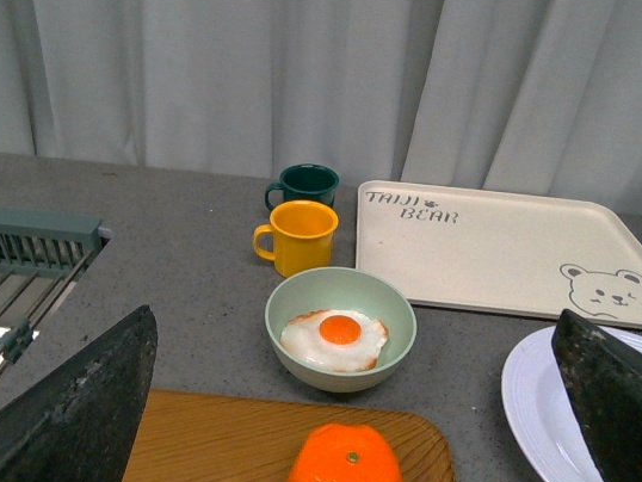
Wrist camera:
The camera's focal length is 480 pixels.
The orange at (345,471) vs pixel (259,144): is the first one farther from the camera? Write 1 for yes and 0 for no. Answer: 0
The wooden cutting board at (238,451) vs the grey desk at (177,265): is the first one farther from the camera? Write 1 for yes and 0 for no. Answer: 0
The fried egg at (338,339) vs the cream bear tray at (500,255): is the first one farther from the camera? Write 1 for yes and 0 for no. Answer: 0
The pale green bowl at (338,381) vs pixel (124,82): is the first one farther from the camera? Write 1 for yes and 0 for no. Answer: 0
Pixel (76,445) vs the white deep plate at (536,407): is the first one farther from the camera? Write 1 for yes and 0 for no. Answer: 0
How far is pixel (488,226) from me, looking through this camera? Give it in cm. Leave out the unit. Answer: 68.4
